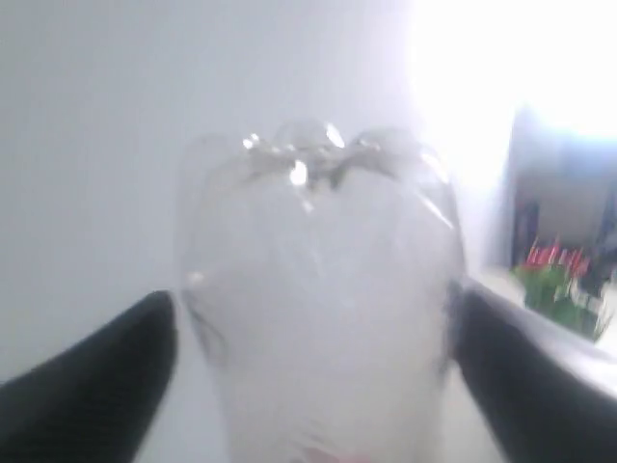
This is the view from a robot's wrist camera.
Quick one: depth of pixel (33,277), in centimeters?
Around 39.3 cm.
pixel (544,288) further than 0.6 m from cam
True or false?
True.
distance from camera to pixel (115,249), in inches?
Its depth is about 17.7 in.
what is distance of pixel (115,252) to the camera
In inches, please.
Looks like 17.7 in.
